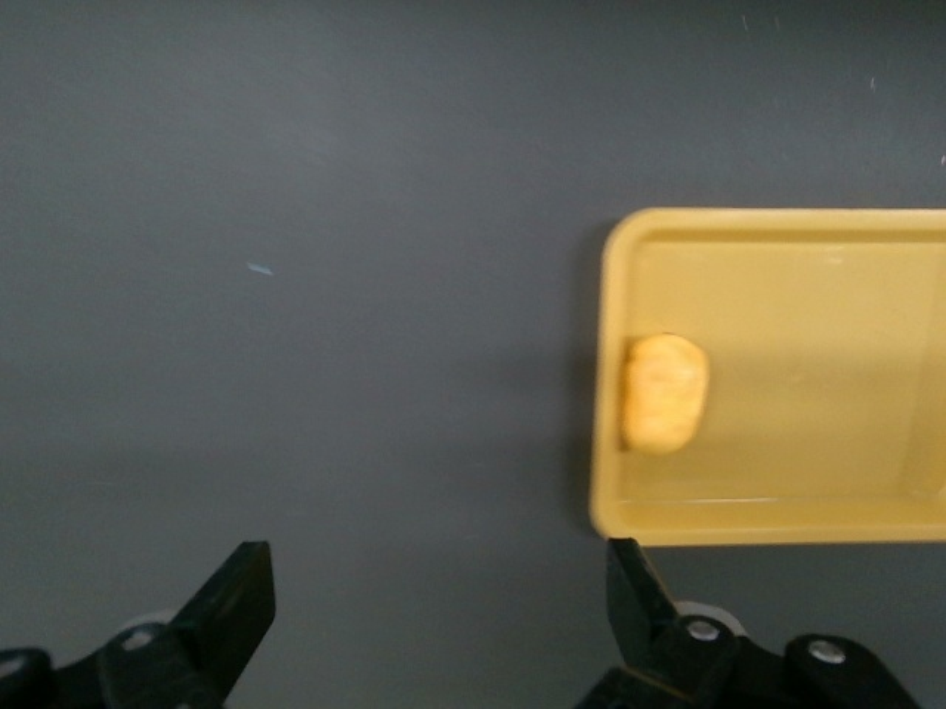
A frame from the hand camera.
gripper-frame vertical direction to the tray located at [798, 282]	Up.
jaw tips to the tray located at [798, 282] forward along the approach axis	28 centimeters.
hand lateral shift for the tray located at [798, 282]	25 centimeters right.
